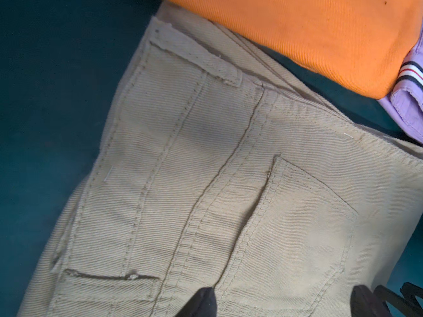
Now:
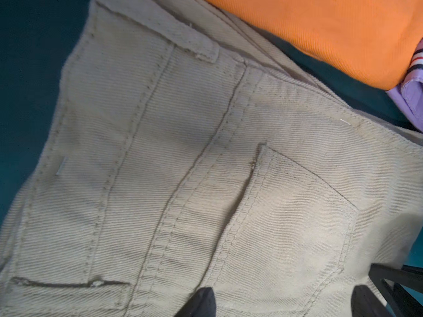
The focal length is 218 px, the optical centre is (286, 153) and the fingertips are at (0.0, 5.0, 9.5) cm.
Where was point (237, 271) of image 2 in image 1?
[251, 270]
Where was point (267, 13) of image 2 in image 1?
[267, 32]
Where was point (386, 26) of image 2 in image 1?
[374, 42]
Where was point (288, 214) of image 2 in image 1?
[297, 218]
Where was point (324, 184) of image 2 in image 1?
[329, 191]
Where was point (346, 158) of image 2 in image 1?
[350, 168]
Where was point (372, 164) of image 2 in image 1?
[373, 173]
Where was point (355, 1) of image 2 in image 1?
[346, 20]
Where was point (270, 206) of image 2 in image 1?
[281, 211]
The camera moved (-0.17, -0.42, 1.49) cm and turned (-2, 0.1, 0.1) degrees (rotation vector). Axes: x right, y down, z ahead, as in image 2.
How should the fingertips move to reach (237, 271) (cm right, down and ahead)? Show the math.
Match in image 1: (251, 270)
Lens distortion: small, but non-square pixels can throw off triangulation
Depth ≈ 16.2 cm
Right of the camera ≈ -3.7 cm
Down from the camera ≈ 8.2 cm
From the fingertips = (right, down, depth) - fingertips = (-3.7, 8.2, 16.2) - (0.0, 5.0, 9.5) = (-3.7, 3.2, 6.7) cm
Between the fingers? no
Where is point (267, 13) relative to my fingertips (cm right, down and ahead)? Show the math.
Match in image 1: (267, 32)
Lens distortion: small
Corrected for the turn = (267, 32) rotated by (2, -0.1, -0.1) degrees = (266, 22)
Parallax in y = 22 - 13 = 9 px, too small to triangulate
Depth ≈ 13.4 cm
Right of the camera ≈ -1.2 cm
Down from the camera ≈ -8.1 cm
From the fingertips = (right, down, depth) - fingertips = (-1.2, -8.1, 13.4) - (0.0, 5.0, 9.5) = (-1.2, -13.1, 3.9) cm
Between the fingers? no
